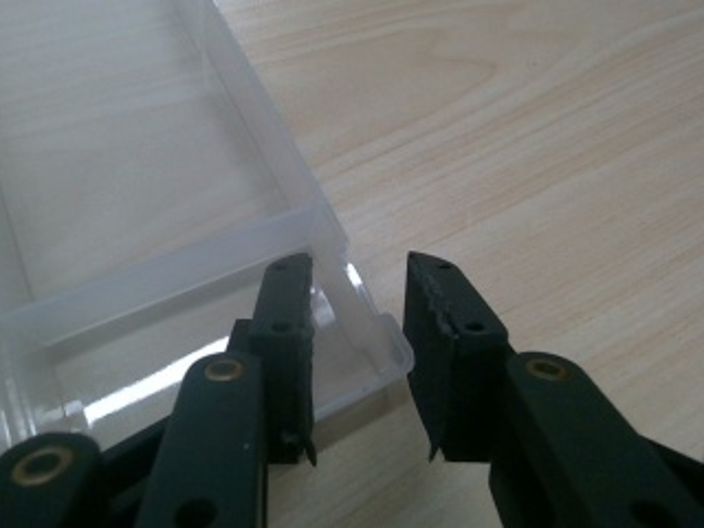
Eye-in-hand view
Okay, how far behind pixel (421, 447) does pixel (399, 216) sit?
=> Approximately 2.5cm
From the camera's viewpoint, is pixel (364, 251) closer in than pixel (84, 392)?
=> No
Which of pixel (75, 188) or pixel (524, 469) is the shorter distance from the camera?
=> Pixel (524, 469)
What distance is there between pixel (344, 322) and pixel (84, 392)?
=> Approximately 5.4cm
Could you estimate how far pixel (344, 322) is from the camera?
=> Approximately 10.6cm
